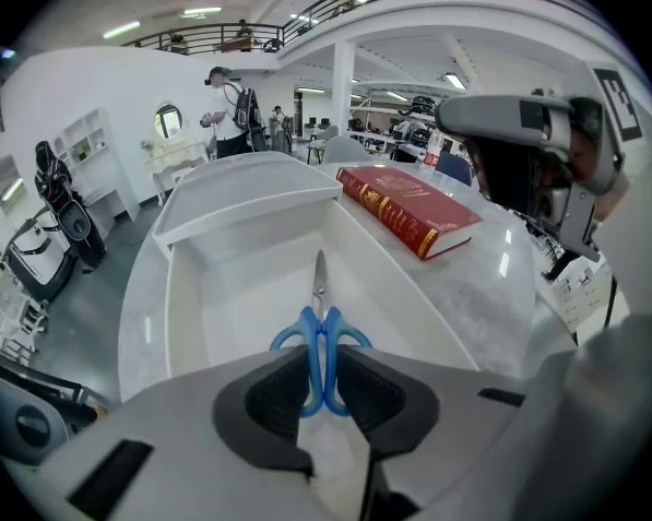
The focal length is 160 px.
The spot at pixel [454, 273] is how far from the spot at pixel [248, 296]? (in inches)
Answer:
~10.8in.
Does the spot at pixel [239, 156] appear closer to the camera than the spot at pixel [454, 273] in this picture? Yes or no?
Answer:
No.
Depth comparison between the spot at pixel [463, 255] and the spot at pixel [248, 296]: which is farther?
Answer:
The spot at pixel [463, 255].
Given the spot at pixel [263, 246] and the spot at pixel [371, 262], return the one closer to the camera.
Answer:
The spot at pixel [371, 262].
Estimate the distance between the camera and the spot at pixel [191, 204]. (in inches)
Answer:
~5.5in.
